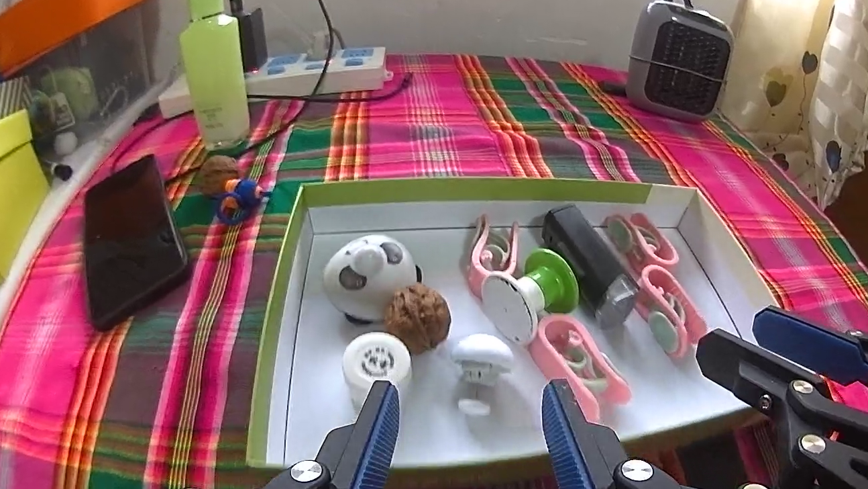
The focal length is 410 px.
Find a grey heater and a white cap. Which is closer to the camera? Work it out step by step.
Grey heater: pixel (679, 52), depth ~ 34.2 cm
White cap: pixel (370, 358), depth ~ 15.3 cm
Comparison: 15.3 < 34.2
Closer: white cap
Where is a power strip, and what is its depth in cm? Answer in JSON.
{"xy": [288, 76], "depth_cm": 33.6}
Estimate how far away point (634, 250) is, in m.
0.219
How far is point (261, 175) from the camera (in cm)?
26.1
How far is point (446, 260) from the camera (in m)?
0.217
